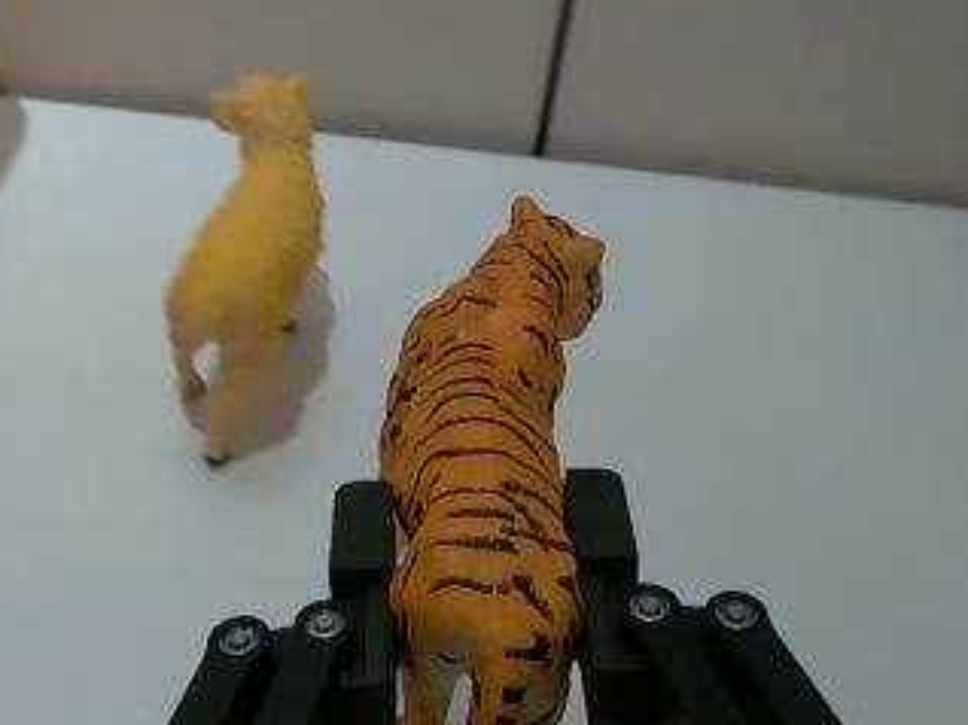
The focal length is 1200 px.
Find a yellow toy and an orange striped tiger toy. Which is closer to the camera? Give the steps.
Yellow toy: pixel (248, 254), depth ~ 27.0 cm
Orange striped tiger toy: pixel (485, 431), depth ~ 16.8 cm
Depths: 16.8 < 27.0
Closer to the camera: orange striped tiger toy
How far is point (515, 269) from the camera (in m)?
0.189
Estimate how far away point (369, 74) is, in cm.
41.6
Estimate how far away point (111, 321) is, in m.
0.325
